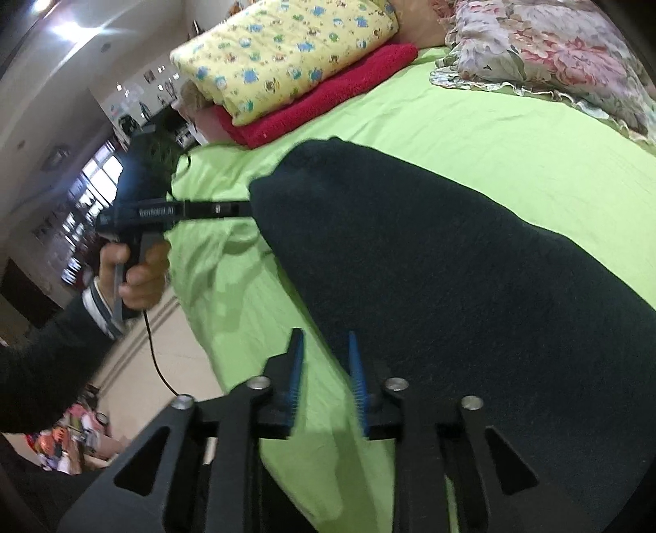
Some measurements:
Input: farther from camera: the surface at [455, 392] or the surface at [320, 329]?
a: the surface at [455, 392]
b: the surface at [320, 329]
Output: b
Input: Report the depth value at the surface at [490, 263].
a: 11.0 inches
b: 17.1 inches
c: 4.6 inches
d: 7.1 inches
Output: c
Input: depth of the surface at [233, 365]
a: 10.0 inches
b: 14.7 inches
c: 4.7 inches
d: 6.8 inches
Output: d
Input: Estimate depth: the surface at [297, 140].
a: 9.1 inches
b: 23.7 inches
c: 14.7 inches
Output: c
